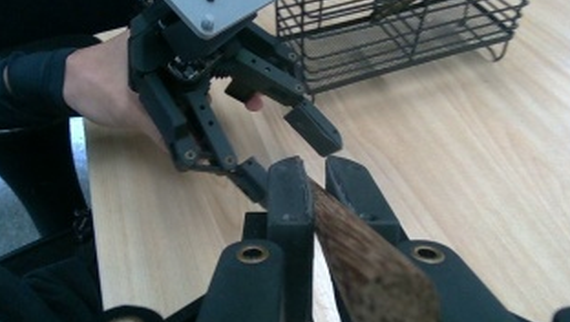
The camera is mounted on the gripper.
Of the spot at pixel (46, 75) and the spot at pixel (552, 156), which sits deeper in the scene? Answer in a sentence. The spot at pixel (552, 156) is the farther one.
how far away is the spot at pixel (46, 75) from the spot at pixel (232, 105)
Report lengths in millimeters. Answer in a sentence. My estimate is 154 millimeters.
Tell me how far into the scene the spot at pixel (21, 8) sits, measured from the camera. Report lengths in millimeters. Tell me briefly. 1056 millimeters, roughly.
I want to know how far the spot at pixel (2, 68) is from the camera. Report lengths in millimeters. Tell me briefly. About 262 millimeters.
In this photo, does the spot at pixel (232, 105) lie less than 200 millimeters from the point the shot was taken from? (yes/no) no
